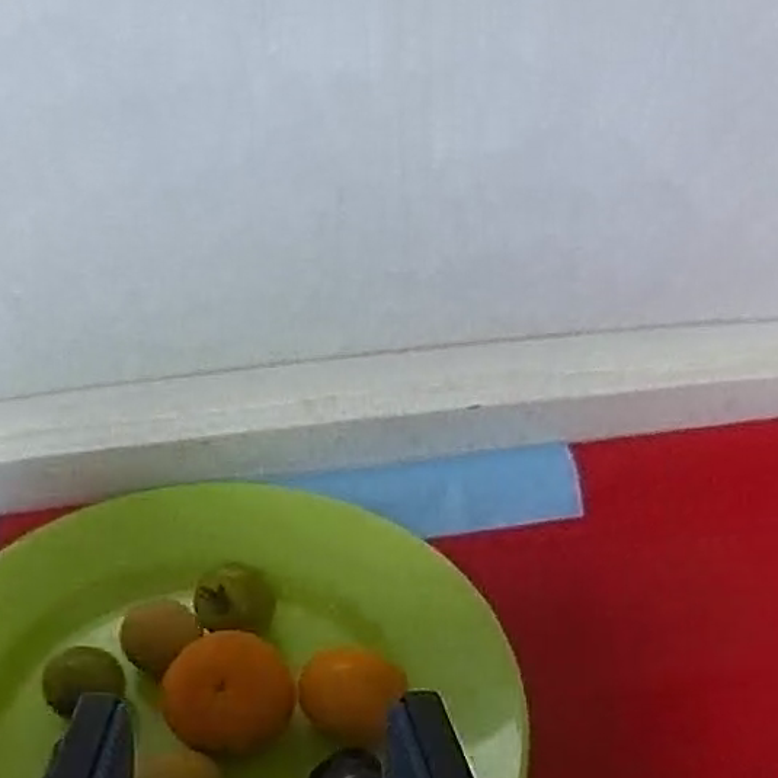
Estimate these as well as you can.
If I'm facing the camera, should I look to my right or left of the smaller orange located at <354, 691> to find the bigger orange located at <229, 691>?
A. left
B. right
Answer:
B.
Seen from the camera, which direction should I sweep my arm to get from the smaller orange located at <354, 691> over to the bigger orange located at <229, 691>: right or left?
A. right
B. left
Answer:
B.
